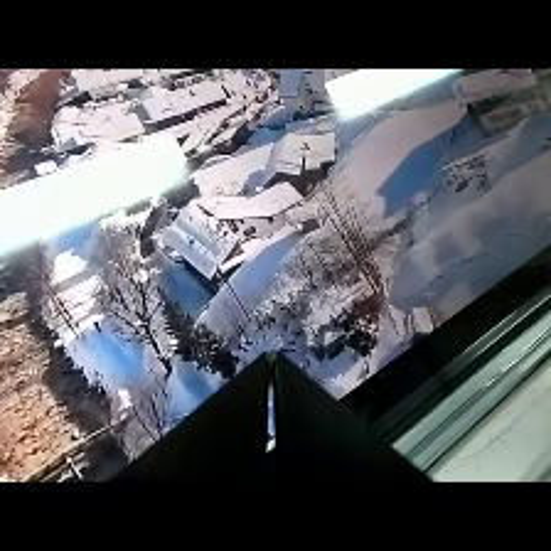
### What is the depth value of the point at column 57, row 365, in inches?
17.0in.

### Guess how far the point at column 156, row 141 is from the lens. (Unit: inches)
20.3in.

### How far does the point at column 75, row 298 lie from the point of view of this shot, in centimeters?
45.0cm.

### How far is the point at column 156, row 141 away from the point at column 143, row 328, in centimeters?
16.8cm.

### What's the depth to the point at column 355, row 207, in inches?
22.9in.

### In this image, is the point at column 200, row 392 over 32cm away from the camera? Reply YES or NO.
YES.

